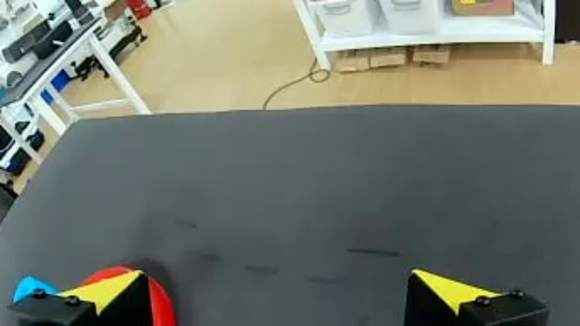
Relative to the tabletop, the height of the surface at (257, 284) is 0 millimetres.
